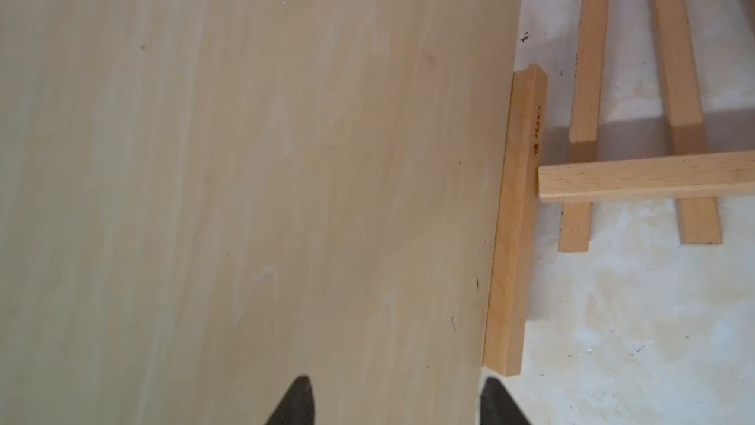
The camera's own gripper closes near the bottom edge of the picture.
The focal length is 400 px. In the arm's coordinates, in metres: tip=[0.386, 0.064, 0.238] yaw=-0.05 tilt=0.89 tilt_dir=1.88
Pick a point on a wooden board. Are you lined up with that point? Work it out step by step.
Wooden board: pixel (224, 200)
Going straight down, the gripper lands at: (503, 362)
Gap right in the picture ≈ -0.063 m
Gap up in the picture ≈ 0.054 m
Picture right, in the arm's axes = (cos(yaw), sin(yaw)) = (cos(-0.05), sin(-0.05)) = (0.999, -0.050)
Picture up, in the arm's axes = (-sin(yaw), cos(yaw)) = (0.050, 0.999)
Move = gap right * picture right + gap up * picture up = -0.063 * (0.999, -0.050) + 0.054 * (0.050, 0.999) = (-0.060, 0.057) m
Target = tip + move = (0.386, 0.064) + (-0.060, 0.057) = (0.326, 0.121) m
Length of the move = sqrt((-0.060)^2 + 0.057^2) = 0.083 m
Lined up (within 0.02 m)? 0.083 >= 0.02, so no
